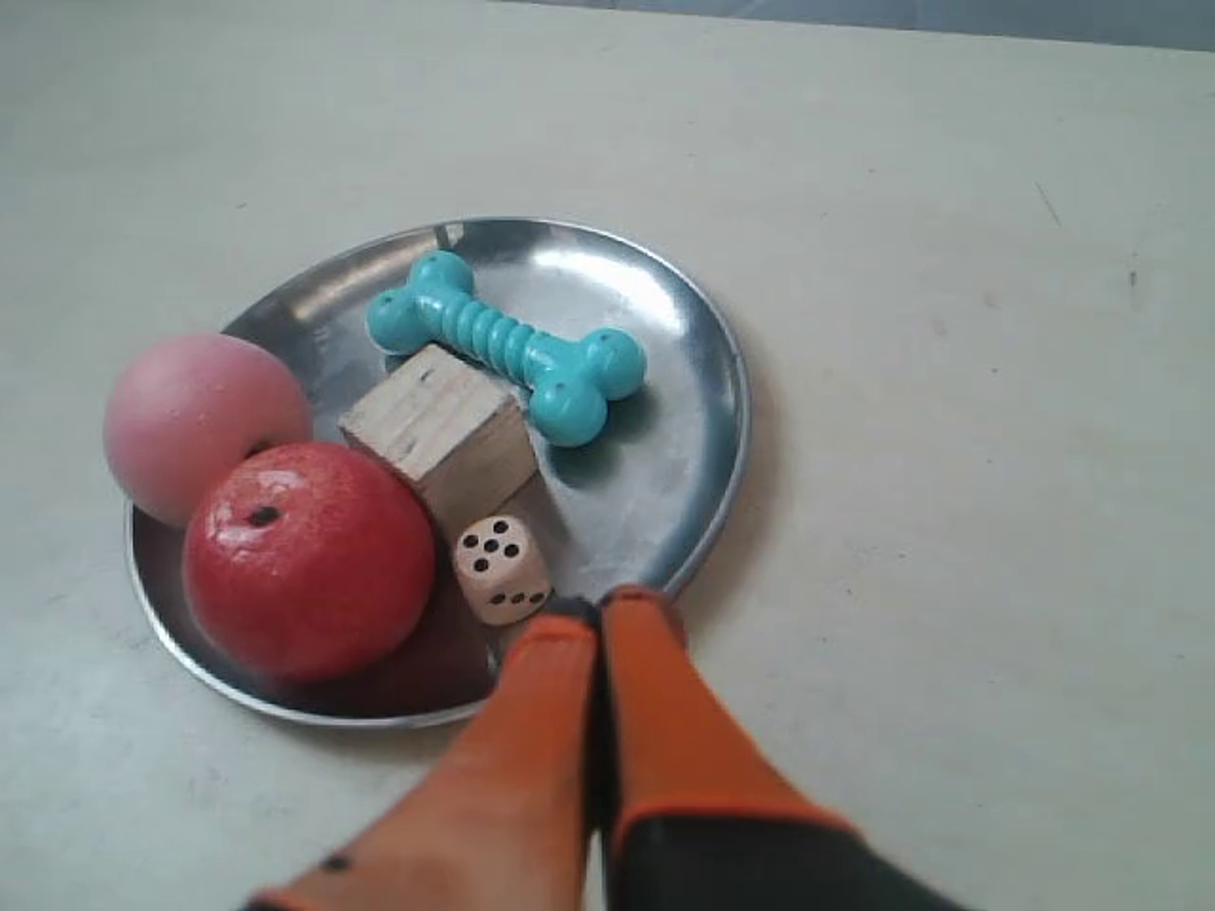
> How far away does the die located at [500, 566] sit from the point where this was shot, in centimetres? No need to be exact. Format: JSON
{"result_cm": 32}
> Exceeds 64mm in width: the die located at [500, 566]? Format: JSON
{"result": false}
